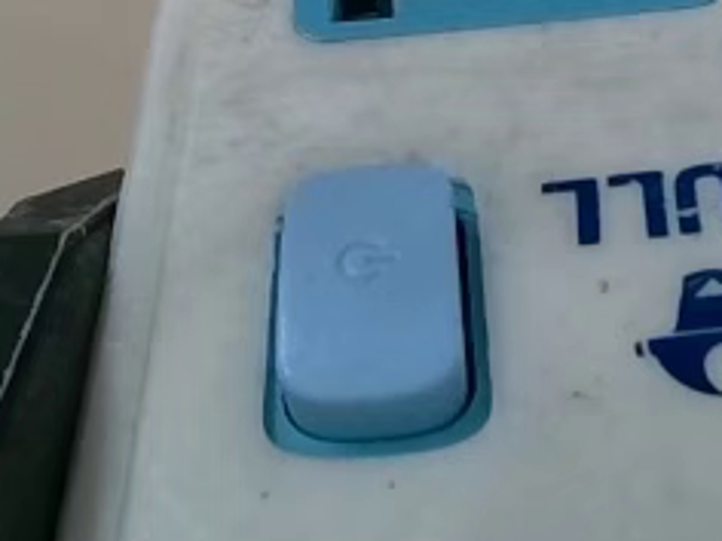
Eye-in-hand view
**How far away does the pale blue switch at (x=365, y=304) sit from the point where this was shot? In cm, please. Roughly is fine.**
7

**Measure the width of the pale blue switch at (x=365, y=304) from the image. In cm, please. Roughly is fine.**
1

